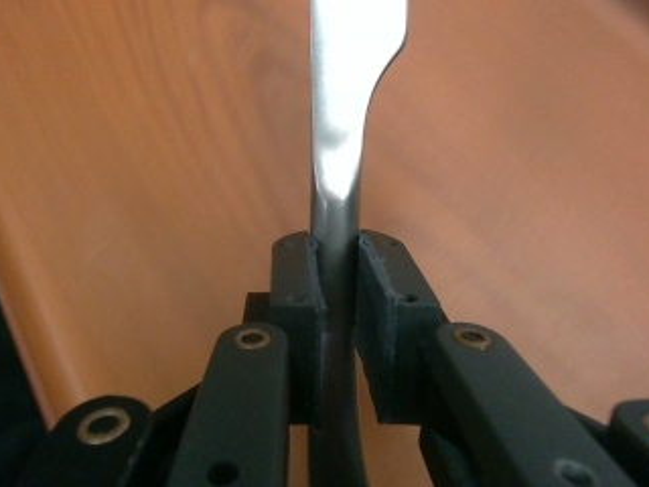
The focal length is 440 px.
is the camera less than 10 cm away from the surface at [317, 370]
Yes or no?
yes
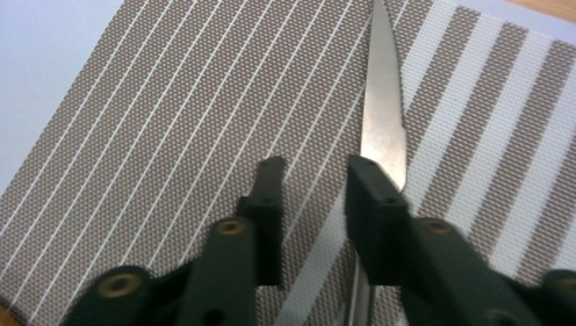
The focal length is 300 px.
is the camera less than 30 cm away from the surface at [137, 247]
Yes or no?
yes
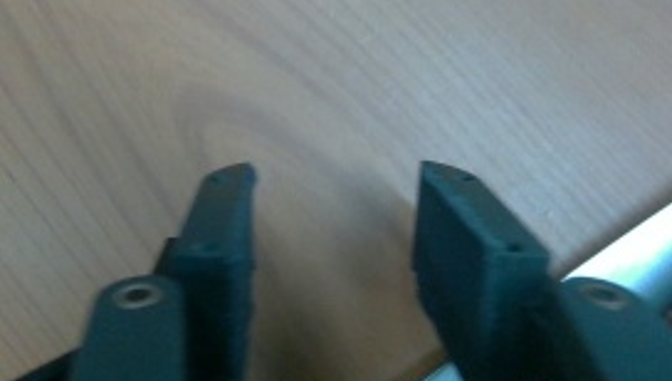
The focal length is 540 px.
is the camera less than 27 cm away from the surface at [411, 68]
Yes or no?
yes
